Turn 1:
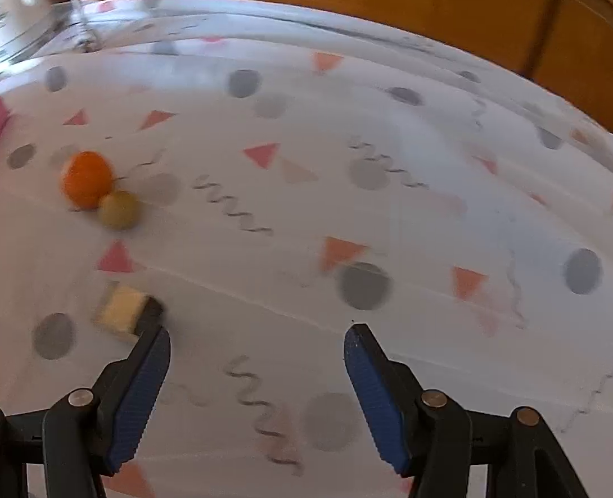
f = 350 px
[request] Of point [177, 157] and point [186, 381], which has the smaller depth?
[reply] Looks like point [186, 381].
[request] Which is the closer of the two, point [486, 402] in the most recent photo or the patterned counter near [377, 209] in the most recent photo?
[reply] Looks like point [486, 402] in the most recent photo.
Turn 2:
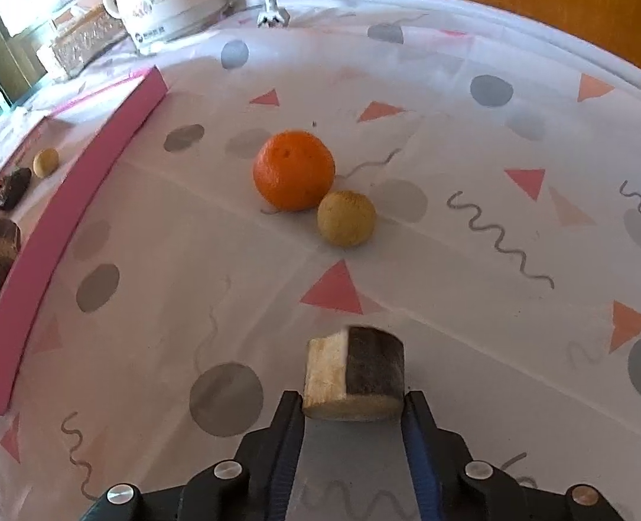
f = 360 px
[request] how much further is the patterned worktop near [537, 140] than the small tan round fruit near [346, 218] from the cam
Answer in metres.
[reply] My estimate is 0.040 m.
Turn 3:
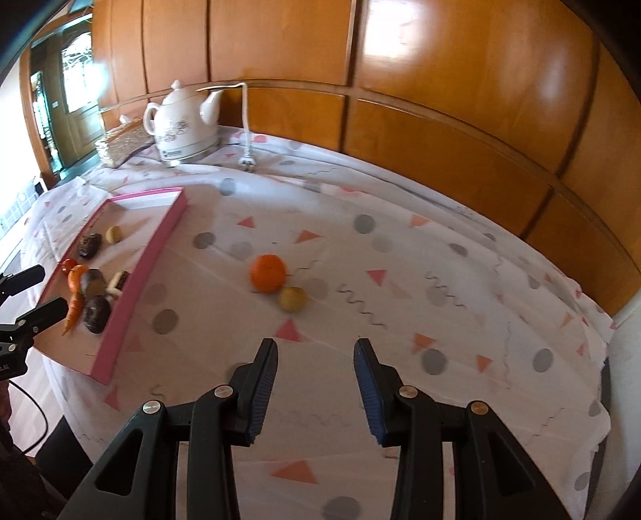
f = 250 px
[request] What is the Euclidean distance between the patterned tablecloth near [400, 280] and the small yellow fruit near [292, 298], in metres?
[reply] Close to 0.135 m.
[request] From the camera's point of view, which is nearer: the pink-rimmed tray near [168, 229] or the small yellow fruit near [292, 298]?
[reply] The small yellow fruit is nearer.
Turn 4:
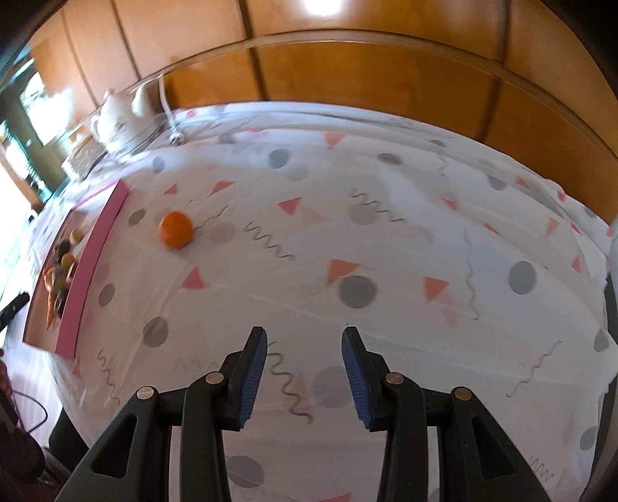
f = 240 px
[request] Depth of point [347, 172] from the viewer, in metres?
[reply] It's about 0.258 m away.
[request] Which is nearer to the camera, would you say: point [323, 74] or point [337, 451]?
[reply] Closer: point [337, 451]
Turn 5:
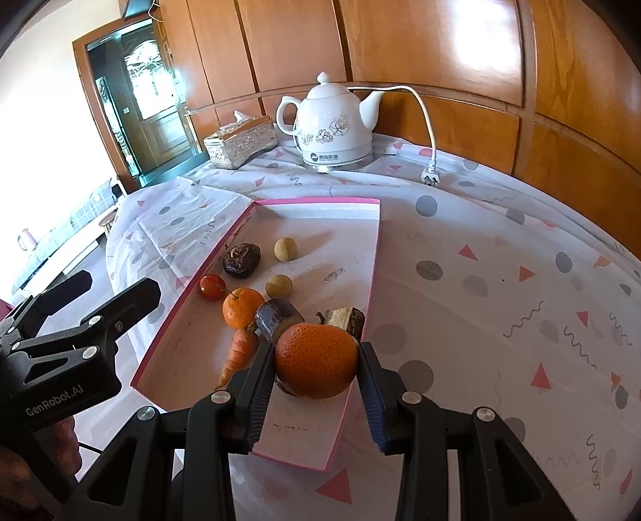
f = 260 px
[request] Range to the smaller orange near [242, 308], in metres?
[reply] Roughly 0.213 m from the viewpoint.
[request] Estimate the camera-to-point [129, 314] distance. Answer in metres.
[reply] I'd estimate 0.100 m.
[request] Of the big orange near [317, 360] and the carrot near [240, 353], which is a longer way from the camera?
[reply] The carrot, by depth.
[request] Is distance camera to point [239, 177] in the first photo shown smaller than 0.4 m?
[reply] Yes.
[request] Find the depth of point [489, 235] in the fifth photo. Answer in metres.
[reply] Somewhere near 0.287 m.
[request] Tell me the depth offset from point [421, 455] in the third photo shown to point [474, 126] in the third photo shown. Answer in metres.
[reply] Point [474, 126] in the third photo shown is 0.222 m farther back.
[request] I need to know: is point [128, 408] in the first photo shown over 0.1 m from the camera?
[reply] No.
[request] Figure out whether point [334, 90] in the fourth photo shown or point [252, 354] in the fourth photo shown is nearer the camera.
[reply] Pretty sure it's point [252, 354] in the fourth photo shown.
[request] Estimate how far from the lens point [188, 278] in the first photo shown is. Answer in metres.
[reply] Close to 0.191 m.
